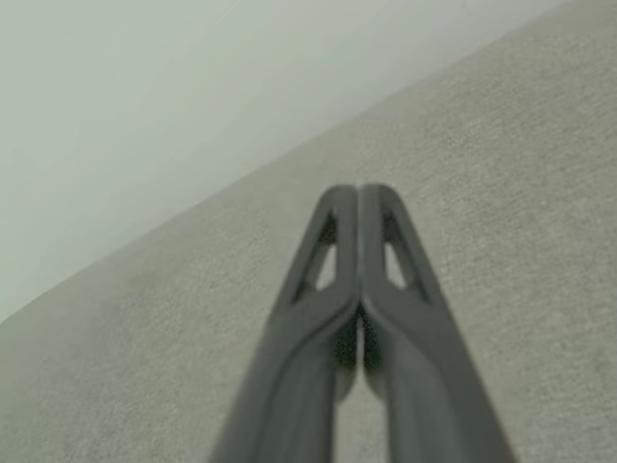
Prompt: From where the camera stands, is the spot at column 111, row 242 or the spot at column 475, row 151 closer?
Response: The spot at column 475, row 151.

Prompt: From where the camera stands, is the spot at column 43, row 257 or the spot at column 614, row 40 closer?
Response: The spot at column 614, row 40.

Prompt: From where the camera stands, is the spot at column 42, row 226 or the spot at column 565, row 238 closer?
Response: The spot at column 565, row 238.

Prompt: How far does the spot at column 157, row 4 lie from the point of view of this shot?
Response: About 66.9cm.

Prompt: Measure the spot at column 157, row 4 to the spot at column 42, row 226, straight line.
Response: About 41.7cm.

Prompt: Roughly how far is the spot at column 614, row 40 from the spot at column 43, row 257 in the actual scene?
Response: About 86.3cm.

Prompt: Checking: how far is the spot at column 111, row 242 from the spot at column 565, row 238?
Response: About 76.6cm.

